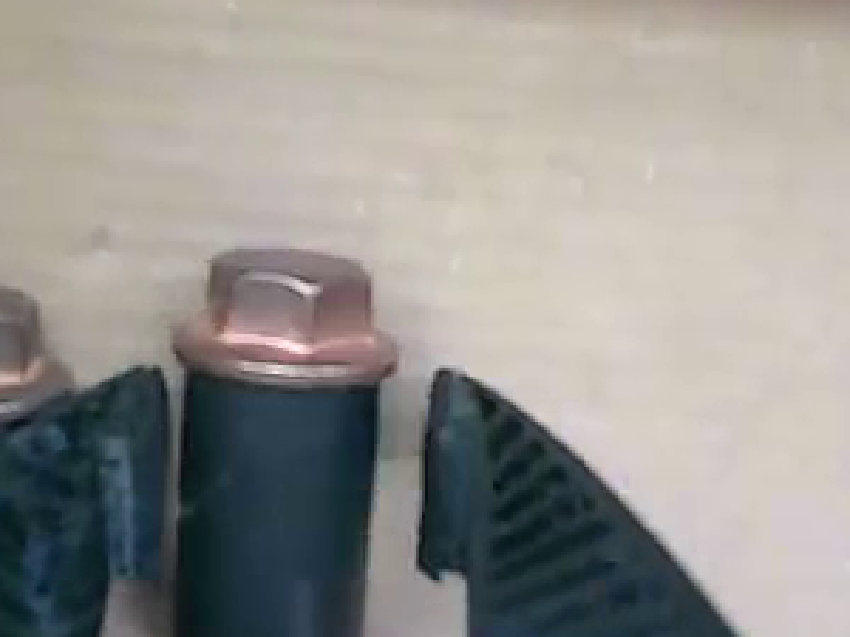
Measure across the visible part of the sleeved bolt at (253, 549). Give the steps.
Real size ≈ 1.7 cm
Opposite edges: (180, 549), (367, 551)
Apparent size = √((367 − 180)² + (551 − 549)²) = 187 px
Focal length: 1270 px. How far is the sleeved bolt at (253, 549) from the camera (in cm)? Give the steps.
Distance = focal length × real size ÷ apparent size = 1270 × 1.7 ÷ 187 = 11.5 cm
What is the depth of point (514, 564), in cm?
9.7
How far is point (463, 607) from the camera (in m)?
0.131
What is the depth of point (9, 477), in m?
0.106
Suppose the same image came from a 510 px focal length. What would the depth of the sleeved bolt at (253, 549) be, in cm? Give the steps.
Distance = focal length × real size ÷ apparent size = 510 × 1.7 ÷ 187 = 4.6 cm
